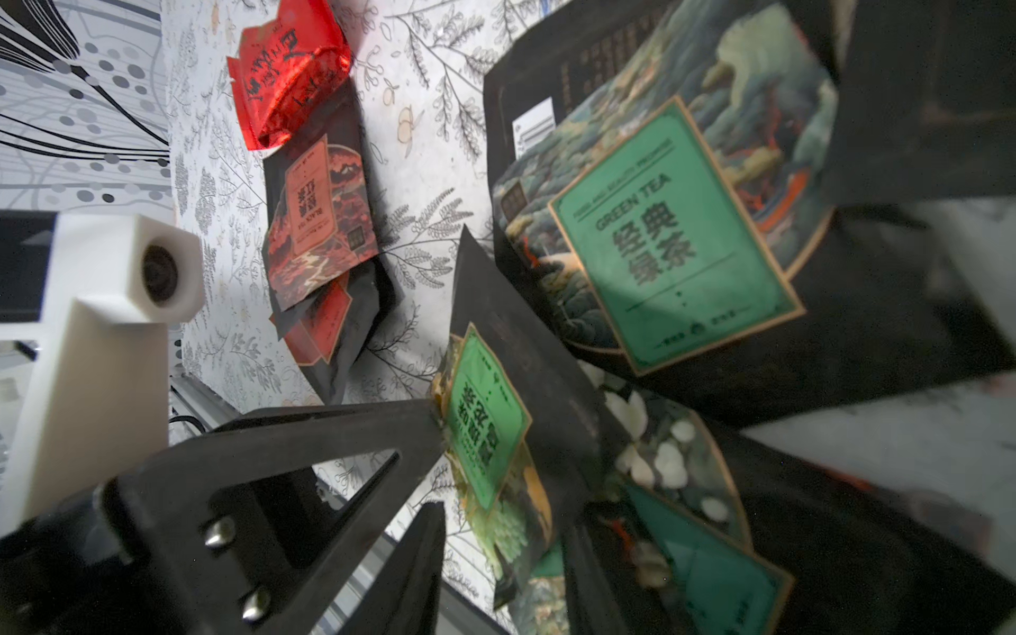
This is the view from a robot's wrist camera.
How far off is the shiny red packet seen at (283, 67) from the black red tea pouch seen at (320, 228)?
about 0.071 m
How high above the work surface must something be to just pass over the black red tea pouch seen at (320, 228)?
about 0.023 m
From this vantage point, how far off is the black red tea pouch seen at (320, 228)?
about 0.175 m
